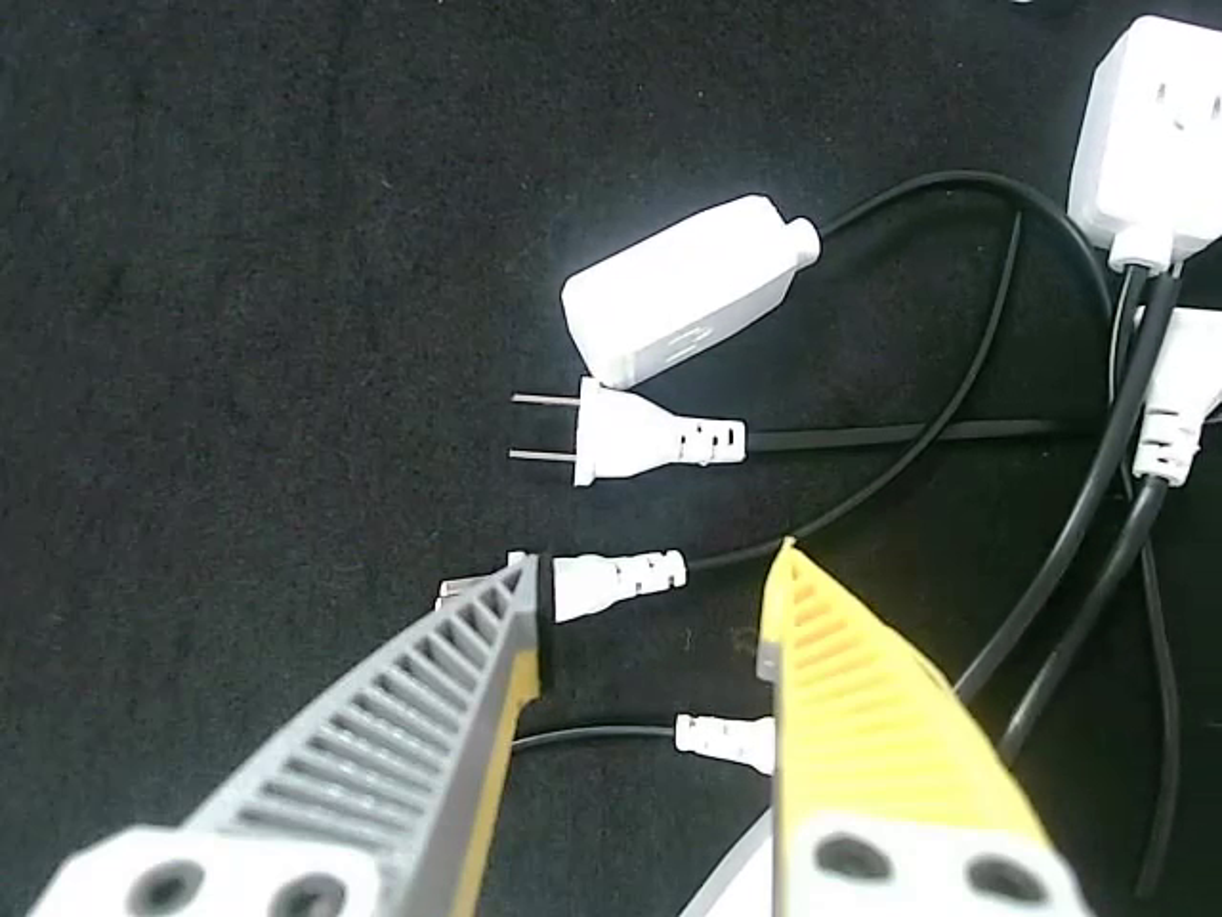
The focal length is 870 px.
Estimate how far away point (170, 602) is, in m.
0.199
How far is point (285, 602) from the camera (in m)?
0.198
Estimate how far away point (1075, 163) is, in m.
0.199
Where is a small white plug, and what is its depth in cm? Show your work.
Position in the image: (1186, 386)
Edge pixels: (1162, 477), (1208, 309)
Size in the image = √((1208 − 1162)² + (477 − 309)²) = 174 px
Physical size ≈ 3.8 cm
Distance from the camera = focal length × physical size ÷ size in the image = 870 × 3.8 ÷ 174 = 19.0 cm
